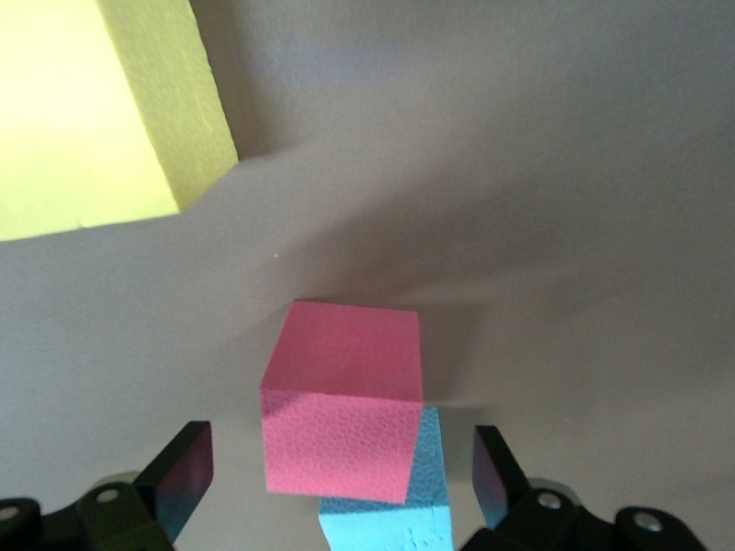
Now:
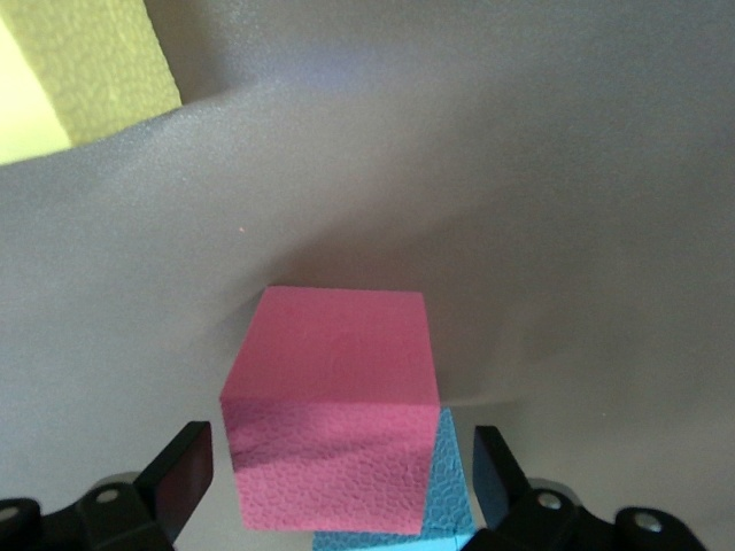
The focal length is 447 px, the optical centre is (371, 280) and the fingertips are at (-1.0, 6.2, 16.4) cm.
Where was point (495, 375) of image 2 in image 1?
[474, 382]
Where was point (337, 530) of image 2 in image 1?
[339, 497]
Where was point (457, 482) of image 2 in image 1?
[437, 467]
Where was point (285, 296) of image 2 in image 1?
[308, 310]
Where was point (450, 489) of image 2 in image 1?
[431, 472]
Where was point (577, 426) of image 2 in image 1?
[543, 425]
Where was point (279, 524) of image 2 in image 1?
[295, 488]
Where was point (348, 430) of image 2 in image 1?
[352, 417]
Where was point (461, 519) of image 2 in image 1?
[437, 495]
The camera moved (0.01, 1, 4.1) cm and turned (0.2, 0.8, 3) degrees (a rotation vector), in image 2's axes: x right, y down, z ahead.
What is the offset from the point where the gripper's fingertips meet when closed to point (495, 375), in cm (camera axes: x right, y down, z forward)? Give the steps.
Match in image 1: (474, 382)
Lens distortion: small
Without the rotation = (474, 382) rotated by (-0.2, -0.8, -3) degrees = (473, 378)
Shift in x = 473 − 495 = -22 px
Pixels from centre = 473 − 371 = 102 px
Depth = (focal length × move right − pixels from centre × move ahead) / shift = (447 × 0.01 − 102 × 4.1) / (-22) = (4.47 − 418.2) / (-22) = -413.73 / (-22) = 18.8 cm
Right of the camera = (x − centre x) × depth / focal length = (495 − 371) × 18.8 / 447 = 5.2 cm
Down from the camera = (y − centre y) × depth / focal length = (375 − 280) × 18.8 / 447 = 4.0 cm
From the fingertips = (right, down, depth) − fingertips = (5.2, 4.0, 18.8) − (-1.0, 6.2, 16.4) = (6.2, -2.2, 2.4) cm
Between the fingers? no
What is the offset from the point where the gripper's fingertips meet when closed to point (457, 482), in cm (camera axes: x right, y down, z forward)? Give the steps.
Match in image 1: (437, 467)
Lens distortion: small
Without the rotation = (437, 467) rotated by (-0.2, -0.8, -3) degrees = (440, 465)
Shift in x = 440 − 457 = -17 px
Pixels from centre = 440 − 371 = 69 px
Depth = (focal length × move right − pixels from centre × move ahead) / shift = (447 × 0.01 − 69 × 4.1) / (-17) = (4.47 − 282.9) / (-17) = -278.43 / (-17) = 16.4 cm
Right of the camera = (x − centre x) × depth / focal length = (457 − 371) × 16.4 / 447 = 3.2 cm
Down from the camera = (y − centre y) × depth / focal length = (482 − 280) × 16.4 / 447 = 7.4 cm
From the fingertips = (right, down, depth) − fingertips = (3.2, 7.4, 16.4) − (-1.0, 6.2, 16.4) = (4.2, 1.2, 0.0) cm
Between the fingers? maybe
